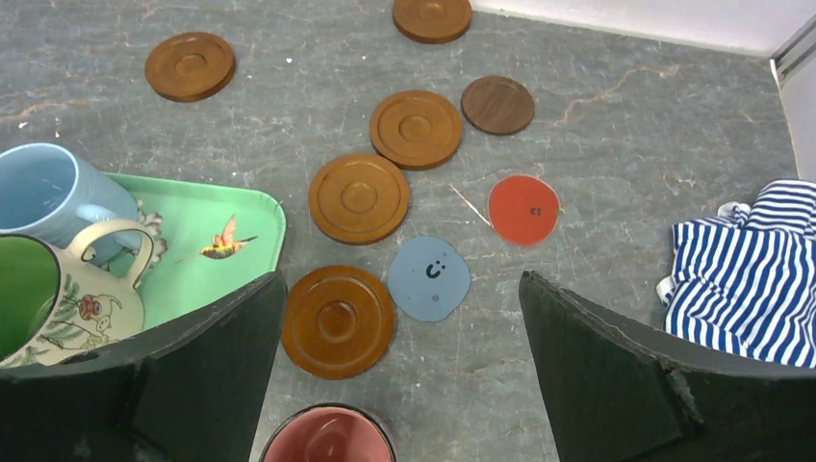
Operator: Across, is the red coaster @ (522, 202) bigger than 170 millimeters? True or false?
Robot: False.
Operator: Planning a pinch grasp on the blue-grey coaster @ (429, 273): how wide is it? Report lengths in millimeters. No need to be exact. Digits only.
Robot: 82
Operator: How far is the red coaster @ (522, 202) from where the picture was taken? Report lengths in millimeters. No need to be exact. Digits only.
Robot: 463
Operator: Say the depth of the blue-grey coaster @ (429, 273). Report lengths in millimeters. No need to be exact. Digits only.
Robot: 425
